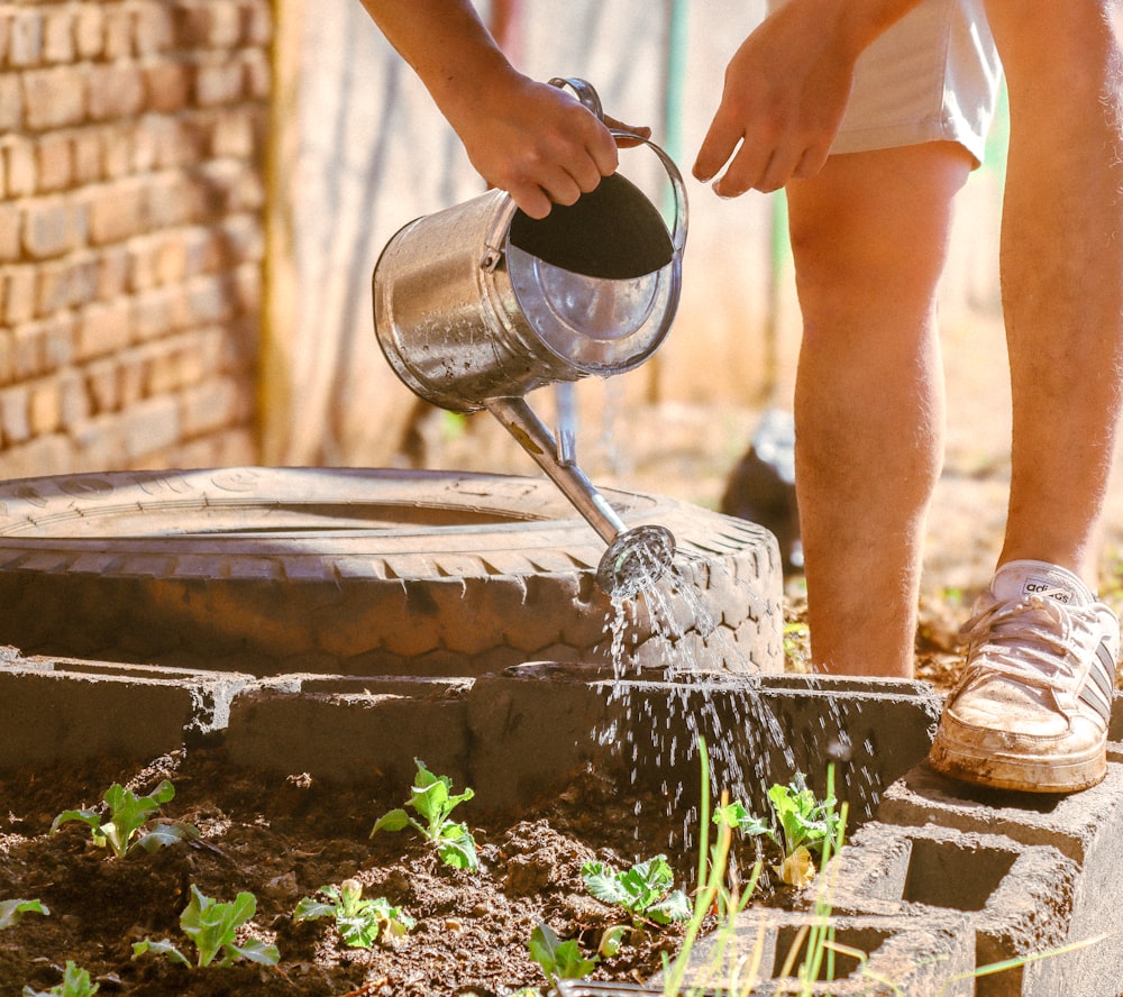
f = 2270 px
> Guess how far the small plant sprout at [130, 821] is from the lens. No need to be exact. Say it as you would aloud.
one hundred sixty-eight centimetres
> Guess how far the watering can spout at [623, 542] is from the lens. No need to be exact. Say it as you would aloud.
one hundred ninety centimetres
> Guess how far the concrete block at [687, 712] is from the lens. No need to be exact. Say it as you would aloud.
one hundred eighty-two centimetres
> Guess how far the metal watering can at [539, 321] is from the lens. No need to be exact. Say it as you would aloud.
one hundred ninety-six centimetres
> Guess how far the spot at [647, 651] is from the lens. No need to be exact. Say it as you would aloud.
two hundred ten centimetres
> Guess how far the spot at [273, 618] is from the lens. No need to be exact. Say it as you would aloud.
two hundred one centimetres
